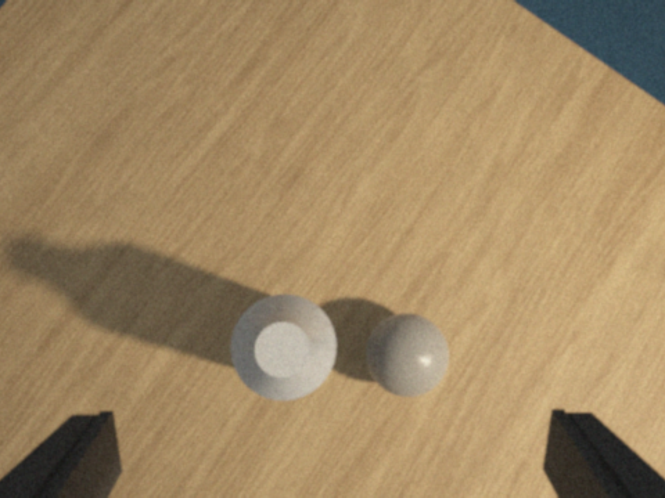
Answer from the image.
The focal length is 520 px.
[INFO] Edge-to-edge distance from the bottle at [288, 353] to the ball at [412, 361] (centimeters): 3.3
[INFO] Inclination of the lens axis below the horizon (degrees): 80
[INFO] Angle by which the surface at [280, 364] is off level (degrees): 0
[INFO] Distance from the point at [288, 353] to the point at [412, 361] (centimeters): 14.7
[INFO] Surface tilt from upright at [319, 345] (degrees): 31
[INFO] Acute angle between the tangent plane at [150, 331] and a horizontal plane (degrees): 0
